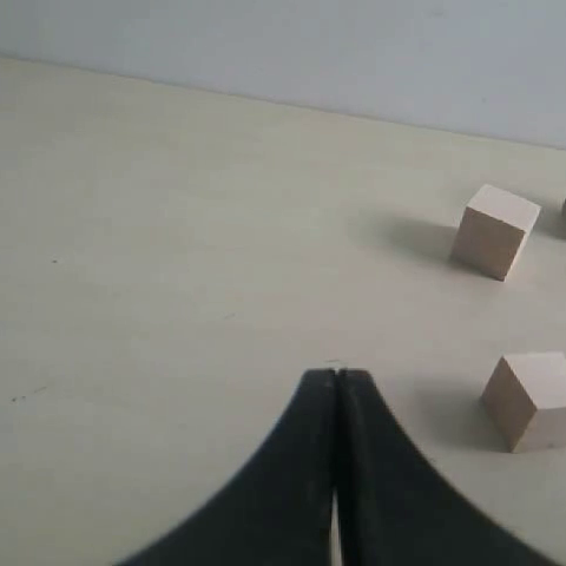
Would the gripper still be short of the tan cube located at (539, 401) after advancing 0.08 m in the direction it points?

Yes.

Determine the axial distance between the fingertips and the smallest cube located at (499, 218). No need to be exact.

0.32 m.

The gripper needs to line up with the tan cube located at (539, 401); what side-to-side move does that take? No need to be exact.

0.11 m to the right.

Which way, and how far, should the hand shift sideways to be centered on the smallest cube located at (499, 218)? No need to be exact.

0.12 m to the right.

